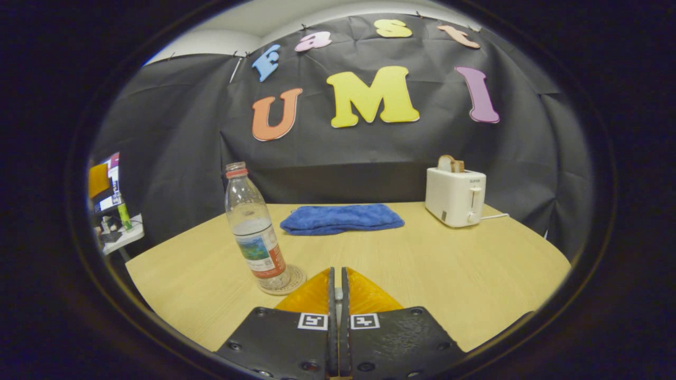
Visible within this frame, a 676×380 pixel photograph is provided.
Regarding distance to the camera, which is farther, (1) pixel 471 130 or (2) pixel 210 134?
(2) pixel 210 134

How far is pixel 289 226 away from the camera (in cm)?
45.0

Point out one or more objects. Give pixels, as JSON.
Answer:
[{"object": "water bottle", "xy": [254, 232]}]

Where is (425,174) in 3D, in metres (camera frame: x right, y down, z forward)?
(0.329, -0.085, 0.587)

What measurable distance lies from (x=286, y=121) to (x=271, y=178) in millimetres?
323

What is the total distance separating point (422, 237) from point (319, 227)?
27.4 centimetres

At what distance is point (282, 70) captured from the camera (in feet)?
2.188

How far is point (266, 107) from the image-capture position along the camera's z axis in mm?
725

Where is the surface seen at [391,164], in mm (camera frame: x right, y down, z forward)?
(198, -128, 615)

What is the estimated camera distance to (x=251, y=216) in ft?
0.630

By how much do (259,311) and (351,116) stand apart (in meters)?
0.713

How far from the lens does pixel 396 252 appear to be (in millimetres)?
328

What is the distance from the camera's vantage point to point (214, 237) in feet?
1.351

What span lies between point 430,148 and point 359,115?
316mm

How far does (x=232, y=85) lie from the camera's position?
2.254 feet

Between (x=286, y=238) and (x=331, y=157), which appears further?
(x=331, y=157)

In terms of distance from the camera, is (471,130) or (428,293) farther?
(471,130)

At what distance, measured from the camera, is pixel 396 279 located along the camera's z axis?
241 millimetres
